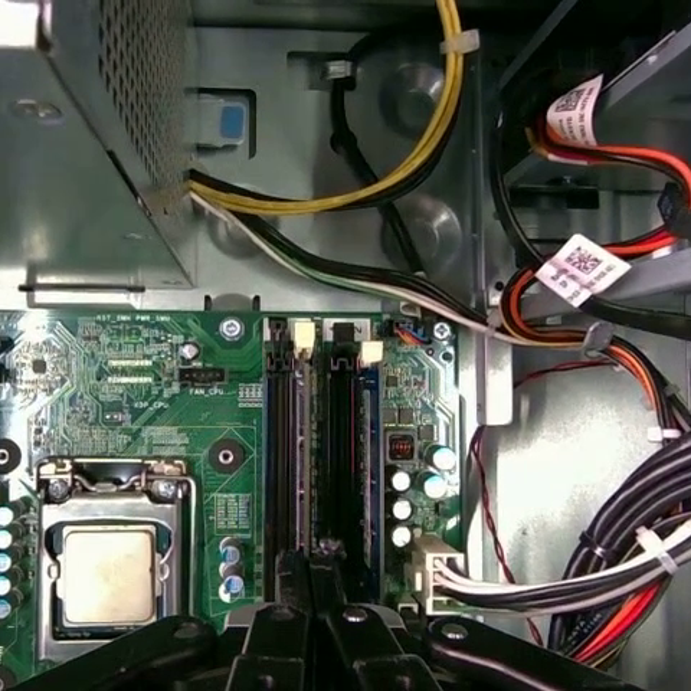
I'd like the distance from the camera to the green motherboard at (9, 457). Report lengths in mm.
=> 191
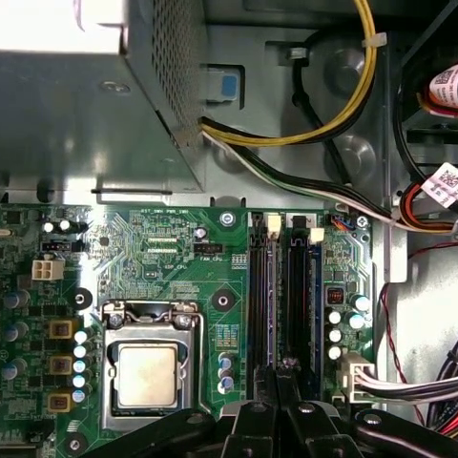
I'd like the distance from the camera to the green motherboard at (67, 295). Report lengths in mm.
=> 199
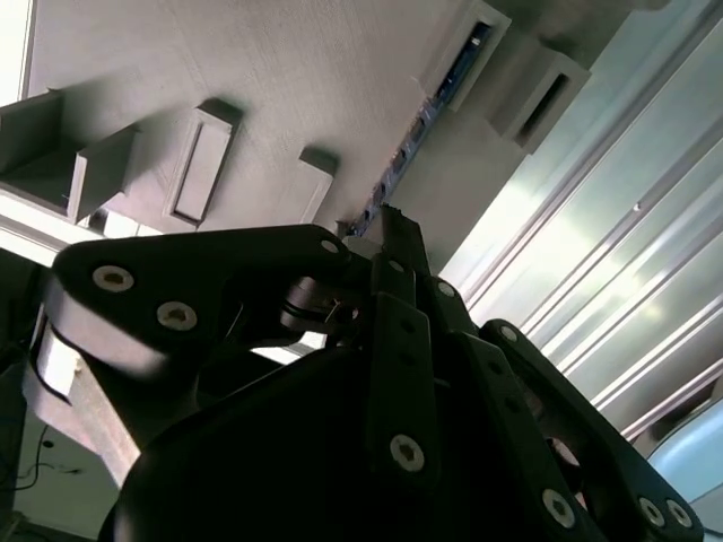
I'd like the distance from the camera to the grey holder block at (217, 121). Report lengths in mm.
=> 187
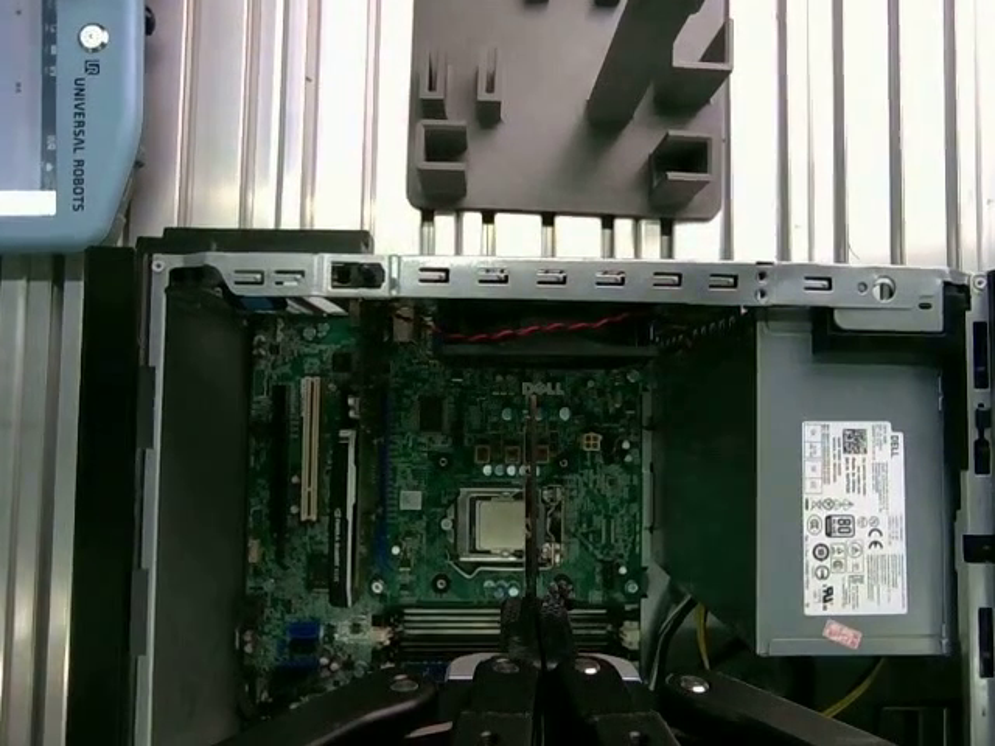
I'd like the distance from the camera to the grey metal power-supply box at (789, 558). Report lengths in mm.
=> 247
